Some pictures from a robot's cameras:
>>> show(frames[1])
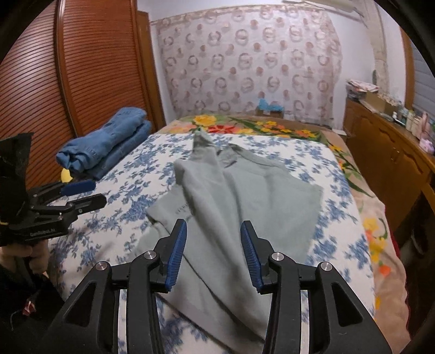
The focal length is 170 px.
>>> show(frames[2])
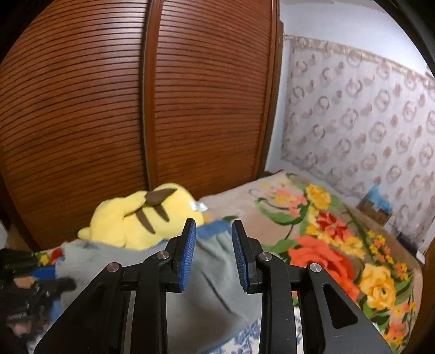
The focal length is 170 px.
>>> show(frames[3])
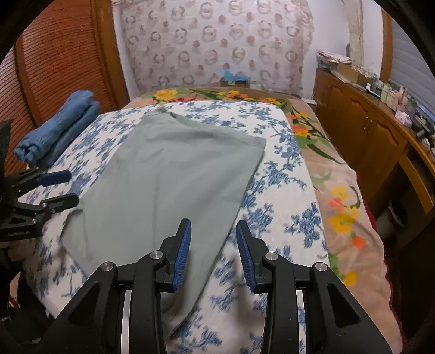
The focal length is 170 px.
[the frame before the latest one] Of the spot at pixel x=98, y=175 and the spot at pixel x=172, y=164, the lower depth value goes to the spot at pixel x=98, y=175.
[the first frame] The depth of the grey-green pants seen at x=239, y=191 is 10.4 in.
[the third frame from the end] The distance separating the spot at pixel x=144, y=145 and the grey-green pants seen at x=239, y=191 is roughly 13.0 in.
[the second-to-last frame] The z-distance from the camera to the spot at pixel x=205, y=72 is 23.3 in.
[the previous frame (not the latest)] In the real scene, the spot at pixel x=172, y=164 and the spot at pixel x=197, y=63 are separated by 17.4 in, point to point.
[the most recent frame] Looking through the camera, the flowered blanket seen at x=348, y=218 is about 15.5 in away.
